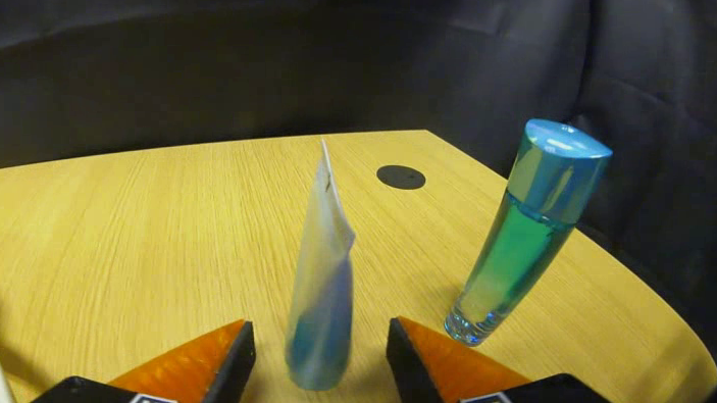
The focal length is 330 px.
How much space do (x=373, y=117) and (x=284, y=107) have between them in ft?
0.436

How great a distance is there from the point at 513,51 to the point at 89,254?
1.976 ft

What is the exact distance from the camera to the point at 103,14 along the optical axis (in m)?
0.209

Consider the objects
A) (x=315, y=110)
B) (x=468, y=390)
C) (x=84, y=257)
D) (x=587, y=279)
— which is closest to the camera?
(x=468, y=390)

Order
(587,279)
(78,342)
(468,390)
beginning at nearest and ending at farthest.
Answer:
1. (468,390)
2. (78,342)
3. (587,279)

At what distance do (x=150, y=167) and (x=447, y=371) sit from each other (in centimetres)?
33.4

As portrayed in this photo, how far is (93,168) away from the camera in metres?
0.274

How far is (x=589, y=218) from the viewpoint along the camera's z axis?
1.850 feet

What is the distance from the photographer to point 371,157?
0.365m

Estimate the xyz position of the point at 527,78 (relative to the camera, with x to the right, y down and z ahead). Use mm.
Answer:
(282, -224, 449)

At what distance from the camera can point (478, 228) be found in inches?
10.44

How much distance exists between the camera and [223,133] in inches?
14.63

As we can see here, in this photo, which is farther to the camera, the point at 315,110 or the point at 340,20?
the point at 315,110

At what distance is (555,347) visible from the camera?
16.1cm

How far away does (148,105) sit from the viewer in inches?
12.02

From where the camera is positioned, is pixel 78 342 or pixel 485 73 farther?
pixel 485 73

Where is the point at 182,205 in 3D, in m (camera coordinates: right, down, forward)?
(-0.145, 0.005, 0.241)

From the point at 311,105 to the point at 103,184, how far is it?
0.891 feet

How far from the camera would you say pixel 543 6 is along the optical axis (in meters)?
0.389

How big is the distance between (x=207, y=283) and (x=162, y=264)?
38mm

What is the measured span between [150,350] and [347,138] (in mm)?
350

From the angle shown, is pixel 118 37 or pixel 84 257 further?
pixel 118 37

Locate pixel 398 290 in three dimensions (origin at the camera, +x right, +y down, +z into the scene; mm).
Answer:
(25, 62, 193)
